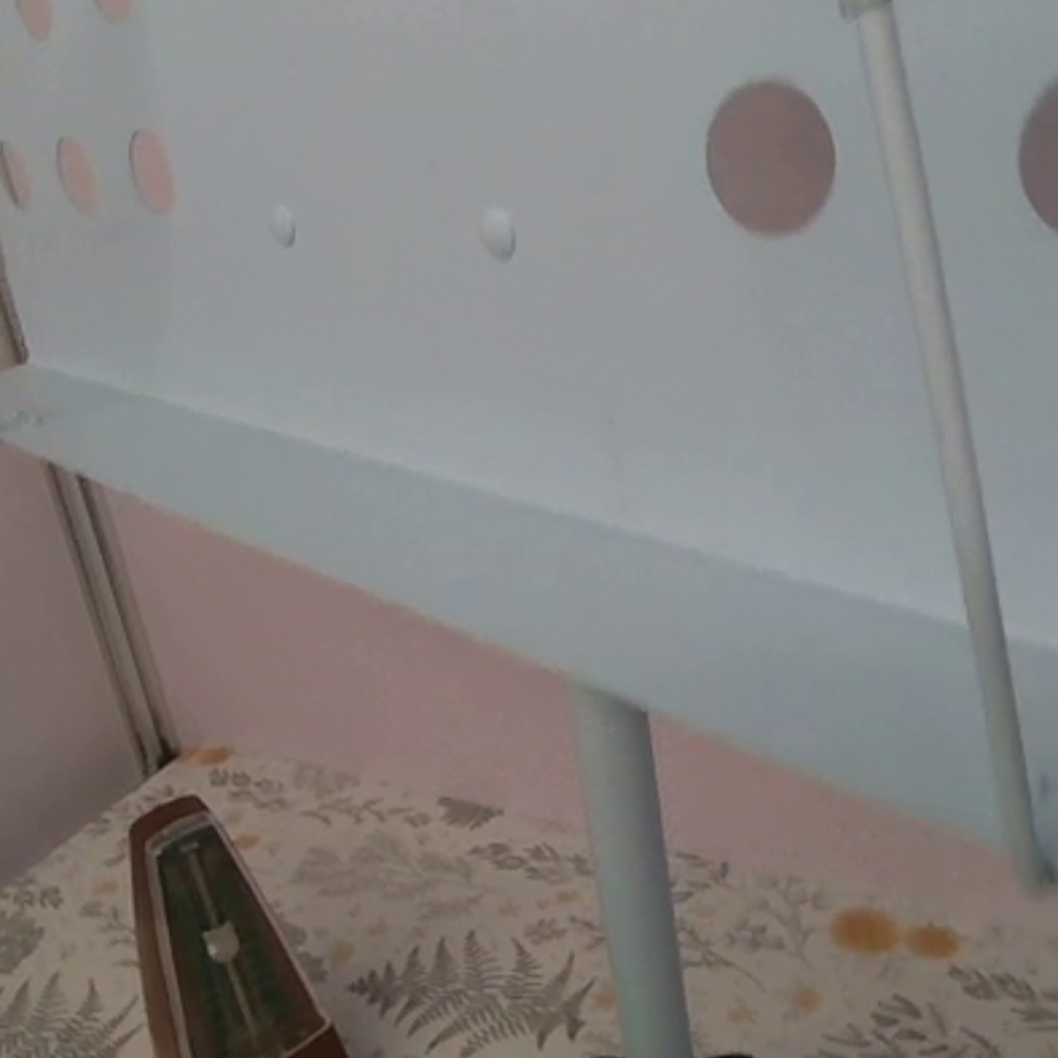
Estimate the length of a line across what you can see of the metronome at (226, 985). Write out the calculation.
Real size ≈ 8.0 cm
Edges: (151, 1027), (287, 952)
Size in pixels = √((287 − 151)² + (1027 − 952)²) = 155 px
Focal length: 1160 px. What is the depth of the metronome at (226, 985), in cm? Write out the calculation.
Distance = focal length × real size / size in pixels = 1160 × 8.0 / 155 = 59.9 cm
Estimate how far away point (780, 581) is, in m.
0.165
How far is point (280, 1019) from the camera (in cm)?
60.5
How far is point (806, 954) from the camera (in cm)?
69.4
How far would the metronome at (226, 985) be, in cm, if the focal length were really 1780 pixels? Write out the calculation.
Distance = focal length × real size / size in pixels = 1780 × 8.0 / 155 = 91.9 cm
